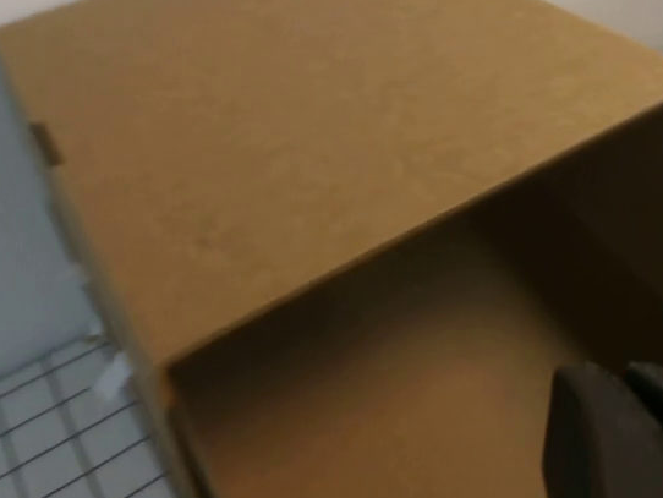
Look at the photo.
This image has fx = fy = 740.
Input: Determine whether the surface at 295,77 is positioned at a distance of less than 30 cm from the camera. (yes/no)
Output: No
